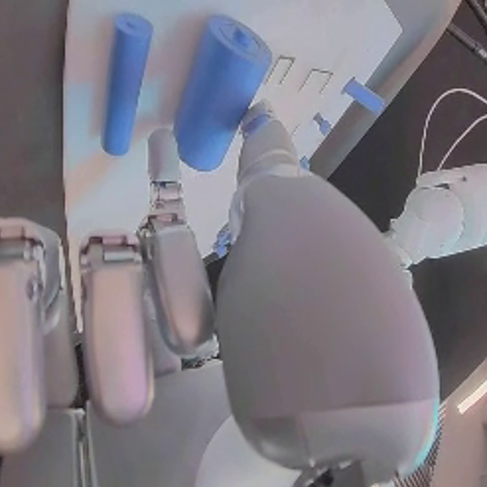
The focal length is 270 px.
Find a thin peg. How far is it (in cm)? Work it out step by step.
Pixel: (127, 81)
Edge pixels: (116, 155), (135, 14)
Apparent span = √((135 - 116)² + (155 - 14)²) = 142 px
True span ≈ 5.0 cm
Distance = focal length × true span / apparent span = 270 × 5.0 / 142 = 9.5 cm
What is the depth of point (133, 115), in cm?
10.6
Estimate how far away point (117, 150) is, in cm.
11.4
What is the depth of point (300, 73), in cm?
17.0
